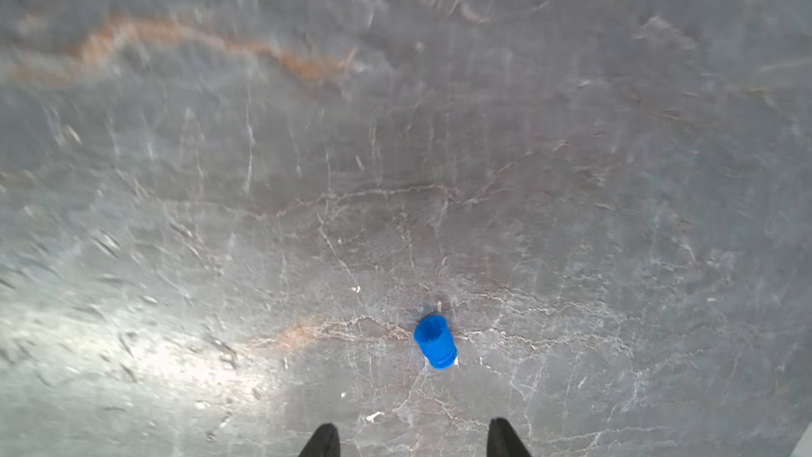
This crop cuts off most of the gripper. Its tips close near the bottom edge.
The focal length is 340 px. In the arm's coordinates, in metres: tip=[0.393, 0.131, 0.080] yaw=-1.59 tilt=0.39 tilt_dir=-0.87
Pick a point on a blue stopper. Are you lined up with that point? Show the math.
Blue stopper: at (432, 334)
Going straight down, the gripper lands at: (368, 342)
Error right in the picture: about 0.027 m
Error up in the picture: about 0.006 m
Picture right, in the arm's axes = (cos(yaw), sin(yaw)) = (cos(-1.59), sin(-1.59)) = (-0.019, -1.000)
Picture up, in the arm's axes = (-sin(yaw), cos(yaw)) = (1.000, -0.019)
Move = error right * picture right + error up * picture up = 0.027 * (-0.019, -1.000) + 0.006 * (1.000, -0.019) = (0.005, -0.027) m
Target = tip + move = (0.393, 0.131) + (0.005, -0.027) = (0.398, 0.104) m
Length of the move = sqrt(0.005^2 + (-0.027)^2) = 0.027 m
Lined up (within 0.02 m)? 0.027 >= 0.02, so no
